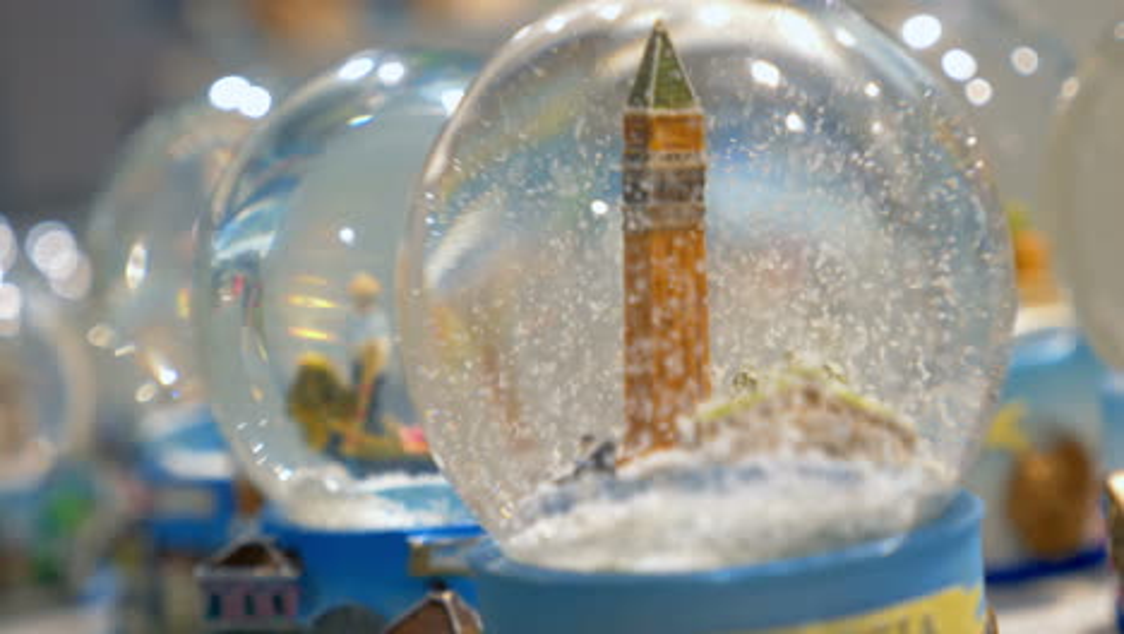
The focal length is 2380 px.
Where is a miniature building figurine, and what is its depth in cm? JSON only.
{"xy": [666, 250], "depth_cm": 24.7}
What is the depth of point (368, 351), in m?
0.308
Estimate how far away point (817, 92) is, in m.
0.250
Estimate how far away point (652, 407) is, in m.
0.246
